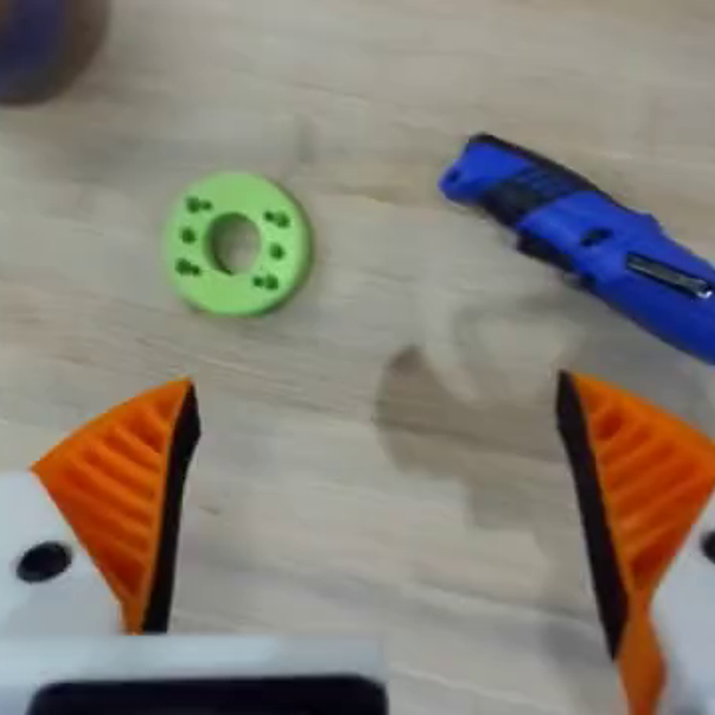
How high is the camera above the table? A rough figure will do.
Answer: The camera is 45 cm above the table.
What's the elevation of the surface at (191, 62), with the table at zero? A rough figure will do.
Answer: Relative to the table, the height of the surface at (191, 62) is 0 cm.
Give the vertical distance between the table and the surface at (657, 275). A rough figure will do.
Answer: Measured up from the table, the surface at (657, 275) is at 4 cm.
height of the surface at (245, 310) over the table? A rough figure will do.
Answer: The surface at (245, 310) is 2 cm above the table.
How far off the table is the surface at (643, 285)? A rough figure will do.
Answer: Relative to the table, the height of the surface at (643, 285) is 4 cm.
